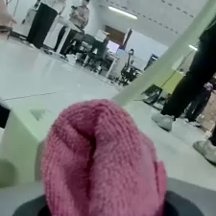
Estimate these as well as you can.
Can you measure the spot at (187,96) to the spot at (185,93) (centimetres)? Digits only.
2.4

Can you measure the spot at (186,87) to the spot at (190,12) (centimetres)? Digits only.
415.9

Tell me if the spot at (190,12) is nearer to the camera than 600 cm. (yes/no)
Yes.

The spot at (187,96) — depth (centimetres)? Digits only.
91.9

